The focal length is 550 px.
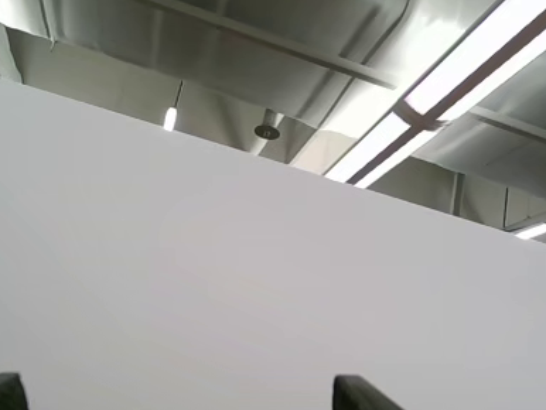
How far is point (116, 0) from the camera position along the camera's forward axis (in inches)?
80.30

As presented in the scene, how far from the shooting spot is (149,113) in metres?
3.271

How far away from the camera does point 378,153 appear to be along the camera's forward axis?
228.4cm

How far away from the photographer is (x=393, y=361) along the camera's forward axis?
33.0 centimetres

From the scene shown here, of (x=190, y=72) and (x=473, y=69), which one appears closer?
(x=473, y=69)

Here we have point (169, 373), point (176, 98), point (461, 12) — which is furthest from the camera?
point (176, 98)

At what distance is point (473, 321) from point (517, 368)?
0.133 ft

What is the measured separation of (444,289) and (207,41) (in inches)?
73.78

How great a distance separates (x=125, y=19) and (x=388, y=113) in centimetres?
105.3

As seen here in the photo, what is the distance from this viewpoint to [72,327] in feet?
0.934

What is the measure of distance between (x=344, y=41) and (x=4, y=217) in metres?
1.719

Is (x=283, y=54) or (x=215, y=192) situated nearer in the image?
(x=215, y=192)

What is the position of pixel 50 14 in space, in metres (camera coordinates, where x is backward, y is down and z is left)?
(-2.225, -0.769, 0.902)

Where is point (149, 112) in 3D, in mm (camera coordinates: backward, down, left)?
(-3273, -547, 737)

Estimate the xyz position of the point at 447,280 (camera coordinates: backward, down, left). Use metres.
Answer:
(-0.362, 0.050, -0.114)

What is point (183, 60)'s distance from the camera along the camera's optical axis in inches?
87.25

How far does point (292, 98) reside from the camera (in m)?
2.228

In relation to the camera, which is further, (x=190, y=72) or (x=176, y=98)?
(x=176, y=98)

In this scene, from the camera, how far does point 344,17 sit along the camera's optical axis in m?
1.790

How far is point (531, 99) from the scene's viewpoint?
1889 millimetres

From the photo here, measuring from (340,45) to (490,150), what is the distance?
74.8cm

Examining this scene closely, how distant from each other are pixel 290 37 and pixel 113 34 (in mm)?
762

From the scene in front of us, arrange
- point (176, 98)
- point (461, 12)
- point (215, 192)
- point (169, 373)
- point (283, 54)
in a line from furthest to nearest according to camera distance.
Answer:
point (176, 98), point (283, 54), point (461, 12), point (215, 192), point (169, 373)
